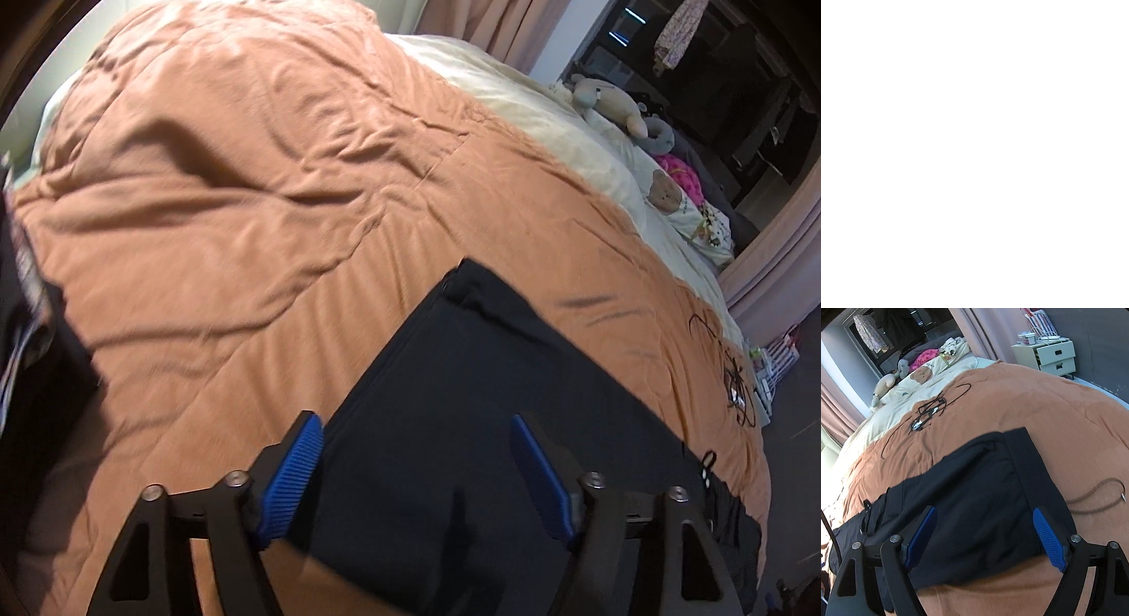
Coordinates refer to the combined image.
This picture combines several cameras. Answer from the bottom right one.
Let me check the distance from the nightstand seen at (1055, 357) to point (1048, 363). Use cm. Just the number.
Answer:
9.2
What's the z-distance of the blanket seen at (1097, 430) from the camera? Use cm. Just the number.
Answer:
18.2
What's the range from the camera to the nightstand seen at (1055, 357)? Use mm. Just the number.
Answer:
990
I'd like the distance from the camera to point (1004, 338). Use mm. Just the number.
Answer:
1147
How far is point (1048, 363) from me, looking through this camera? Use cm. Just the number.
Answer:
104.4
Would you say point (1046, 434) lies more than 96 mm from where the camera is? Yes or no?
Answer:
yes
